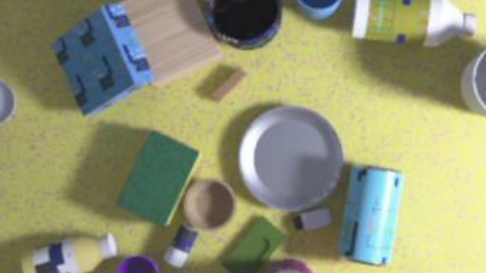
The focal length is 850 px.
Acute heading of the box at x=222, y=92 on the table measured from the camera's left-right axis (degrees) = 46
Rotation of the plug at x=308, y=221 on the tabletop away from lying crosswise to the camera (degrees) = 14
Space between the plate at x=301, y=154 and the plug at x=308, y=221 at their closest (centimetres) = 0.6
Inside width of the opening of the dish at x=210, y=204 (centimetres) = 6.1
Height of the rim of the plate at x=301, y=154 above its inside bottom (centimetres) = 1.4
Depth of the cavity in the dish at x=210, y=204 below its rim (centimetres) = 2.0
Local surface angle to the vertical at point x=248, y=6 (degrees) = 90
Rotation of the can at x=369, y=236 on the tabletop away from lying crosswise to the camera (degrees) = 80
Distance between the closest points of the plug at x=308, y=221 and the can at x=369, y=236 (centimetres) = 1.9
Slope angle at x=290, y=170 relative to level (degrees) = 0
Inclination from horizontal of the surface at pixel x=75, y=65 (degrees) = 39
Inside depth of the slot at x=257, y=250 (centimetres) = 0.4
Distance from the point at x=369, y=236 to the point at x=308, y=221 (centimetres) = 9.2
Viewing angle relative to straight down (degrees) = 4
